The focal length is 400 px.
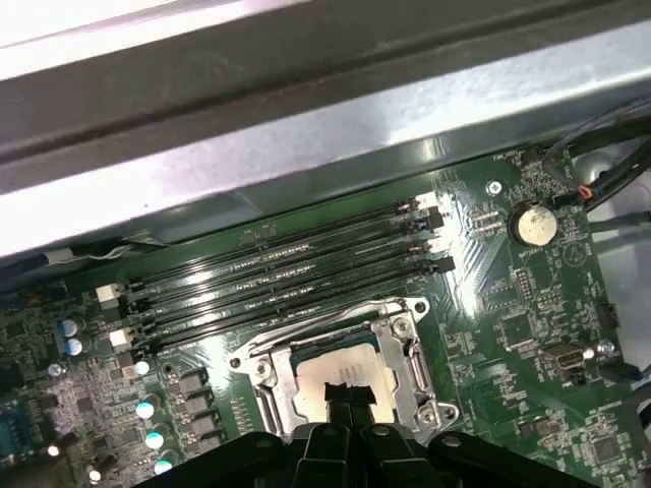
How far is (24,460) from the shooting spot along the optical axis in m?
0.19

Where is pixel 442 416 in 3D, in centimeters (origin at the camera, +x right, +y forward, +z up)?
(5.9, 20.2, -8.5)

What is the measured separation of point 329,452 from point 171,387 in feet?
0.41

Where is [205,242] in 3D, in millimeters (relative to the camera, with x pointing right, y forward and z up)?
(-58, 196, 3)

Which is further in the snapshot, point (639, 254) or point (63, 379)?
point (639, 254)

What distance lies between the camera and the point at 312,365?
192mm

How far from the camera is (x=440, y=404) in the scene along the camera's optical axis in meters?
0.20

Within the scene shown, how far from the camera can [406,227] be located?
0.20 metres

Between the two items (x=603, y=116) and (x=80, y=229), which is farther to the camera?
(x=603, y=116)

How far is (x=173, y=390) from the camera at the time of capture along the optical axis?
19.6 cm

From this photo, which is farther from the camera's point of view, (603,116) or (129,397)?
(129,397)

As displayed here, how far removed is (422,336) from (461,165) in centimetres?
8.8

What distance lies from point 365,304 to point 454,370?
5.8 cm

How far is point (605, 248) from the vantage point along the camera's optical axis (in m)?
0.22

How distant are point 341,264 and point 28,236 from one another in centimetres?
15.8

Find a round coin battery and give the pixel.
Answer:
(531, 227)

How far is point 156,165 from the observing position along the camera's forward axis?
0.05 m

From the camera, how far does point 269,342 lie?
0.641 feet
